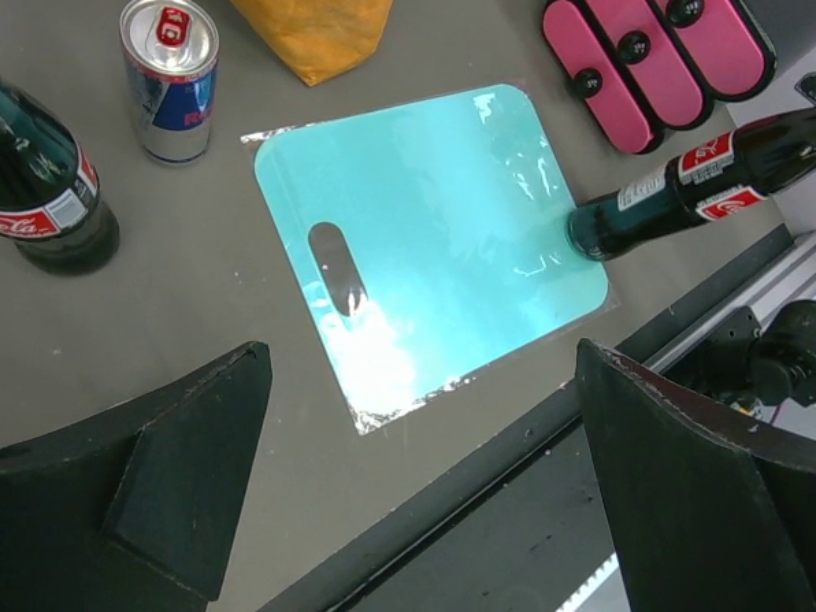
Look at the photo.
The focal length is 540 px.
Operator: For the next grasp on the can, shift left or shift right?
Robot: Left.
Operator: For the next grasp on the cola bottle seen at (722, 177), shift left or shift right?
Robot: Right.
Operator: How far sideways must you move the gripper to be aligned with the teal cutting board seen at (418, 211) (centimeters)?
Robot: Left by 0.3 centimeters.
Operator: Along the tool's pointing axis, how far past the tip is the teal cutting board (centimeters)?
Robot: 28.5 centimeters.
